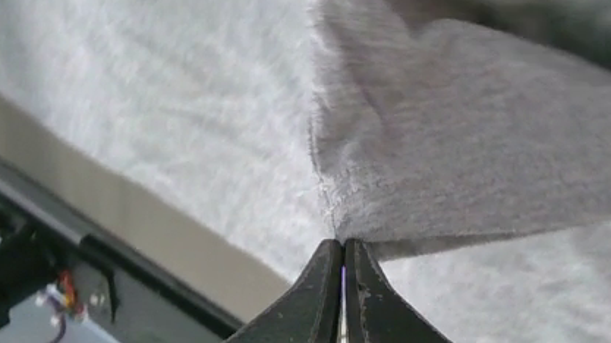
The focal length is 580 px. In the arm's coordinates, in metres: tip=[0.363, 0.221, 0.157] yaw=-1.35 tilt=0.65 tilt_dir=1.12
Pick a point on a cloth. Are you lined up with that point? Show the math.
Cloth: pixel (409, 34)
Going straight down, the gripper lands at: (372, 223)
Offset right in the image: about -0.030 m, ignoring height (the point only appears right of the landing spot because of the viewpoint)
Offset up in the image: about 0.030 m
Image right, in the arm's axes = (cos(yaw), sin(yaw)) = (cos(-1.35), sin(-1.35)) = (0.219, -0.976)
Image up, in the arm's axes = (-sin(yaw), cos(yaw)) = (0.976, 0.219)
Move = offset right * image right + offset up * image up = -0.030 * (0.219, -0.976) + 0.030 * (0.976, 0.219) = (0.023, 0.036) m
New position = tip + move = (0.363, 0.221) + (0.023, 0.036) = (0.386, 0.257) m
Distance to move = sqrt(0.023^2 + 0.036^2) = 0.043 m
Lined up (within 0.02 m)? 0.043 >= 0.02, so no
